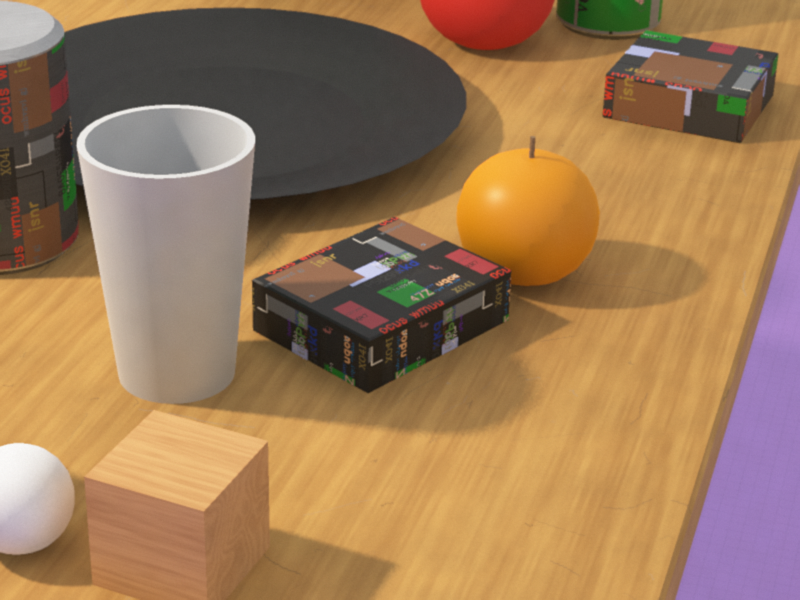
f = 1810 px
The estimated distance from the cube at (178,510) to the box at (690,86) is 48.1 centimeters.
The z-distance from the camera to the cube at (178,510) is 60.8 centimeters.
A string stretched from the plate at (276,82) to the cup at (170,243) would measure 35.2 centimeters.
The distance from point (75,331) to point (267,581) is 19.8 centimeters.
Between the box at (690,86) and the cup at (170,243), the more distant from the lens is the box.
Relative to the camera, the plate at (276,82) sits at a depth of 103.8 centimeters.
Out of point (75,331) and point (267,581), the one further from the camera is point (75,331).
